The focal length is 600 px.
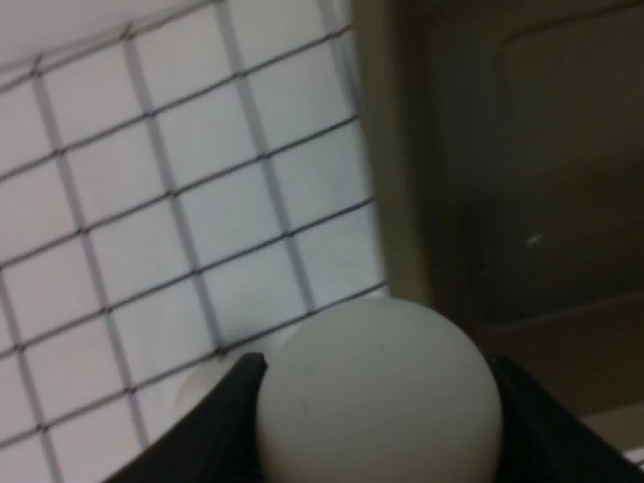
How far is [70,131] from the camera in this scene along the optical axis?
31.4 centimetres

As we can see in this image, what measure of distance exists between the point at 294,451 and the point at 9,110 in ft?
0.96

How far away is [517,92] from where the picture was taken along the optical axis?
11.07 inches

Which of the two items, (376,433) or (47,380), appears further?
(47,380)

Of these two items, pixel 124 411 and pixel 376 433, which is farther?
pixel 124 411

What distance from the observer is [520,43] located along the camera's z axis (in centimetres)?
28.1

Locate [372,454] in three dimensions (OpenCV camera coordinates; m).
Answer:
(0.007, 0.030, 0.084)

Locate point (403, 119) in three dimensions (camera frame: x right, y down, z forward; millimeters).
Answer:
(29, -44, 215)

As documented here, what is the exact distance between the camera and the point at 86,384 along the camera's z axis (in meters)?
0.31

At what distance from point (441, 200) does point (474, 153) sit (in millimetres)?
27

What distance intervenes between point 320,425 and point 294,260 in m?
0.21

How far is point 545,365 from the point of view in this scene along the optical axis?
23.8cm

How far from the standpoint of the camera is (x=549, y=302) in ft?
0.90

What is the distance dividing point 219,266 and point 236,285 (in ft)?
0.04

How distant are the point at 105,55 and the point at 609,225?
0.26 metres

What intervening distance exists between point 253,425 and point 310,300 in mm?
192

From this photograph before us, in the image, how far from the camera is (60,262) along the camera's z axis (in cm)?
31.4

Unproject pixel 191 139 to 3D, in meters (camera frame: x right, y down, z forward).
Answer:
(-0.064, -0.051, 0.305)

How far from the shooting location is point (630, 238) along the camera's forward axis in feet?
0.90

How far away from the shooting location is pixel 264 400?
0.305 ft
